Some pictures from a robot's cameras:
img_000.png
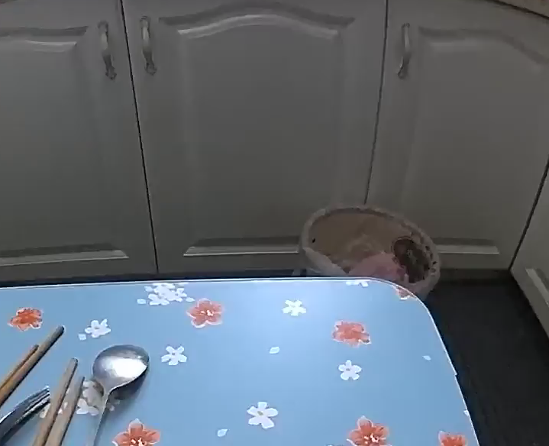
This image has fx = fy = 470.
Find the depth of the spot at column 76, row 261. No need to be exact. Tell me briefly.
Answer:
Depth: 100 centimetres.
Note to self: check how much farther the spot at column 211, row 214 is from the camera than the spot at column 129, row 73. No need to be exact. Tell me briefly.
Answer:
Looks like 20 centimetres.
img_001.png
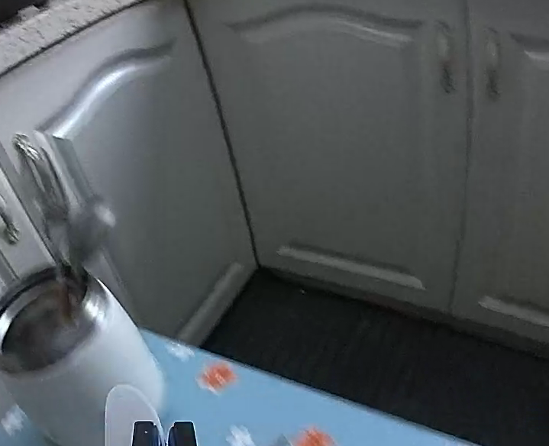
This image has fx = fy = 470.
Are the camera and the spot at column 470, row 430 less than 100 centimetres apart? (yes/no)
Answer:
Yes
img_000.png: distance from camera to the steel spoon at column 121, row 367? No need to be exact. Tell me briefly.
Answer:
30 centimetres or so.
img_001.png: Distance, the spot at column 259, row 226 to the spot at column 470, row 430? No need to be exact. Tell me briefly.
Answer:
Just about 62 centimetres.
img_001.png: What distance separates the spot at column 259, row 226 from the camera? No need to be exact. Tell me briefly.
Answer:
Depth: 105 centimetres.
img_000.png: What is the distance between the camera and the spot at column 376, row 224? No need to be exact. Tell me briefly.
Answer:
Somewhere near 98 centimetres.
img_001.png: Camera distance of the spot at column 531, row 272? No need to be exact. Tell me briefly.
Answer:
78 centimetres, roughly.
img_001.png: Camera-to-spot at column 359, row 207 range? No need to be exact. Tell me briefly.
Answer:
89 centimetres from the camera.
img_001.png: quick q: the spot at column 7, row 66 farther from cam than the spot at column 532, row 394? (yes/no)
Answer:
No
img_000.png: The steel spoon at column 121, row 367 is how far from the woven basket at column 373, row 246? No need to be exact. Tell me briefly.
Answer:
Estimated: 75 centimetres.
